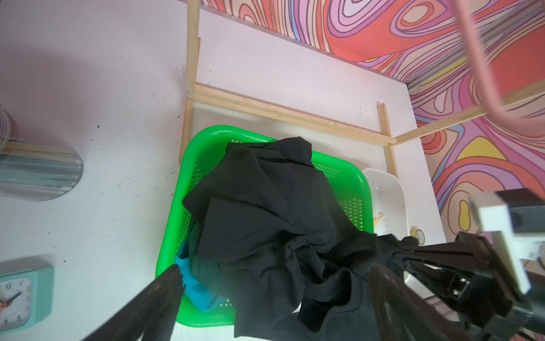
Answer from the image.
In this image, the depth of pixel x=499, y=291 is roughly 20.3 centimeters.
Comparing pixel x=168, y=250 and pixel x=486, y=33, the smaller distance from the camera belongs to pixel x=168, y=250.
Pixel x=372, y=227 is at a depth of 39.3 centimeters.
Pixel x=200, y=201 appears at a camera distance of 26.0 centimeters.
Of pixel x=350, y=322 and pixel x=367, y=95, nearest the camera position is pixel x=350, y=322.
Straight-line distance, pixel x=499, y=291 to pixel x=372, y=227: 19.4 centimeters.
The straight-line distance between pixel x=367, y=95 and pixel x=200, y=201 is 64.8 centimeters.
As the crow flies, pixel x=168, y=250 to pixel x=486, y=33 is 103.0 centimeters.
